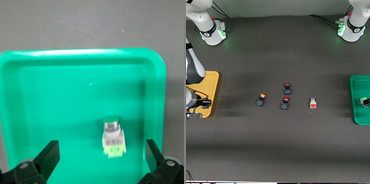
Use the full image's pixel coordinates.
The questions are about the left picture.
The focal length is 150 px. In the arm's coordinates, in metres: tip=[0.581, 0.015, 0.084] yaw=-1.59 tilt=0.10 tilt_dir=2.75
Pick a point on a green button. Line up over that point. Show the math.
Green button: at (113, 136)
Going straight down, the gripper lands at: (107, 123)
Gap right in the picture ≈ 0.008 m
Gap up in the picture ≈ -0.022 m
Picture right, in the arm's axes = (cos(yaw), sin(yaw)) = (cos(-1.59), sin(-1.59)) = (-0.019, -1.000)
Picture up, in the arm's axes = (-sin(yaw), cos(yaw)) = (1.000, -0.019)
Move = gap right × picture right + gap up × picture up = 0.008 × (-0.019, -1.000) + (-0.022) × (1.000, -0.019) = (-0.022, -0.008) m
Goal = tip + move = (0.581, 0.015) + (-0.022, -0.008) = (0.559, 0.007) m
Distance to move = √((-0.022)² + (-0.008)²) = 0.023 m
Lined up to begin with (within 0.02 m)? 0.023 ≥ 0.02, so no
